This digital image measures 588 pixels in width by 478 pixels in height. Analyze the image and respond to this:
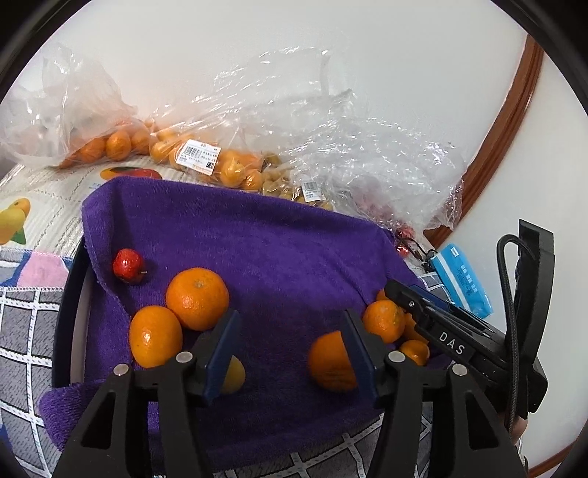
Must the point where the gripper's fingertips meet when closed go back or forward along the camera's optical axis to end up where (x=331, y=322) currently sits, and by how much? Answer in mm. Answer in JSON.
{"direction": "forward", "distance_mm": 58}

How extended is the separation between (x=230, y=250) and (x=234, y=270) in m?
0.023

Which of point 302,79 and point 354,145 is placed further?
point 354,145

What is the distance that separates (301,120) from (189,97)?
0.165m

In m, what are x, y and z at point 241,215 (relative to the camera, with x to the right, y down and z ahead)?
(-0.049, -0.040, 0.218)

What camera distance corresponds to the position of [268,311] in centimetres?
17.0

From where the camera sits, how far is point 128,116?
0.664 ft

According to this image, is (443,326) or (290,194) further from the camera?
(290,194)

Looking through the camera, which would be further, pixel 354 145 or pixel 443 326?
pixel 354 145

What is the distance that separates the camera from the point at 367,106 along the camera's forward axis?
0.334 meters

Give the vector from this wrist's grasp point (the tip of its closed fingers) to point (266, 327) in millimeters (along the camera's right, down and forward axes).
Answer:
(-17, 17, 29)

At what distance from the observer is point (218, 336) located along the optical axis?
0.294 feet

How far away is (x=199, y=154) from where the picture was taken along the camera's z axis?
0.249m

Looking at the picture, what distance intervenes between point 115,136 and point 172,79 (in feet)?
0.401

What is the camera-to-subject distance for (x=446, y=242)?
574 mm

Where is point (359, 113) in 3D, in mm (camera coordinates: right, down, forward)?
(126, -260, 340)

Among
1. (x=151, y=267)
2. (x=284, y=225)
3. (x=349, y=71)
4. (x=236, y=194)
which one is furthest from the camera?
(x=349, y=71)

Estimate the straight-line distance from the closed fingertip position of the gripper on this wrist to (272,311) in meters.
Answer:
0.044

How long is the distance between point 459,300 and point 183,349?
0.407 m

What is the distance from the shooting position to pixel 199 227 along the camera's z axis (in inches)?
7.60

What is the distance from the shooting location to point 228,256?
0.623 feet

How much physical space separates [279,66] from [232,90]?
0.069m

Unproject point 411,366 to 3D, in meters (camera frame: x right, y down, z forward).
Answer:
(0.044, 0.040, 0.067)

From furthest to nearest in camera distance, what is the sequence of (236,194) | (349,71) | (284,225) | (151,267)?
(349,71), (284,225), (236,194), (151,267)

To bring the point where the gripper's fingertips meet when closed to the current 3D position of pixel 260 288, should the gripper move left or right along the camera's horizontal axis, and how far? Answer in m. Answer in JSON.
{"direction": "left", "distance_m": 0.024}

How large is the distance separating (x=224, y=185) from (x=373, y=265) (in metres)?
0.216

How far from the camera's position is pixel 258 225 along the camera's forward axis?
23.0cm
